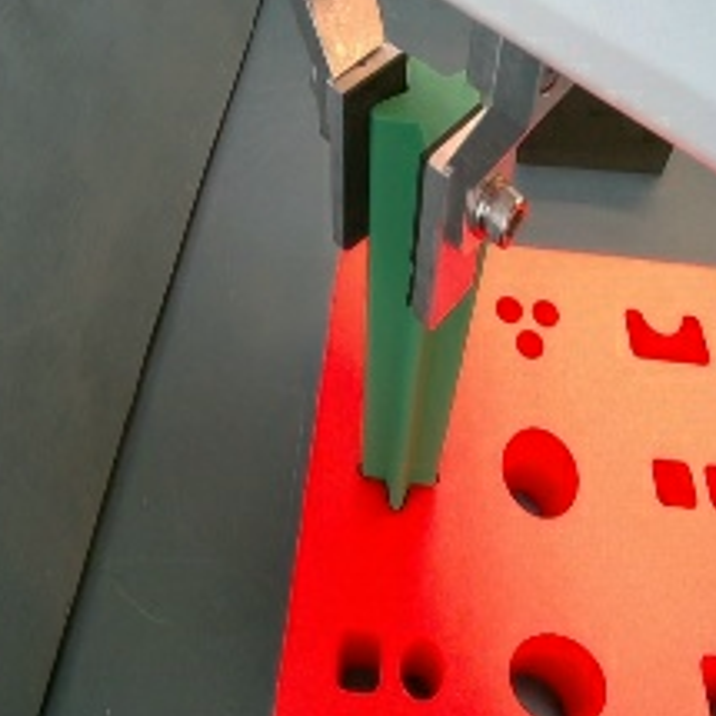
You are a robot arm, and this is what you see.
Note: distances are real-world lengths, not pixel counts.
For the log: distance between the point at (141, 51) and the point at (604, 281)? 34.5 centimetres
For the log: distance between the point at (461, 694) and the point at (434, 647)? 1.7 centimetres
For the log: distance between the point at (208, 501) and the point at (184, 284)? 13.0 centimetres
